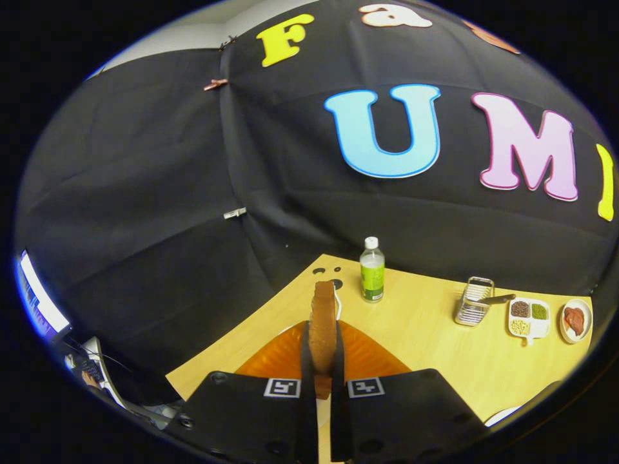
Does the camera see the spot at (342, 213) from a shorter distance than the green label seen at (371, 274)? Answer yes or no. no
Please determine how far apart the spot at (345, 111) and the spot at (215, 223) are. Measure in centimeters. They're about 64.3 cm apart.
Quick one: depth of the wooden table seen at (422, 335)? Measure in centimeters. 39.4 cm, roughly.
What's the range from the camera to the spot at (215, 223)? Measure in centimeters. I'd say 76.1 cm.
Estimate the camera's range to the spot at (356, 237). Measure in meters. Maybe 0.747 m.
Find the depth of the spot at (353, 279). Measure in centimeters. That's 67.7 cm.
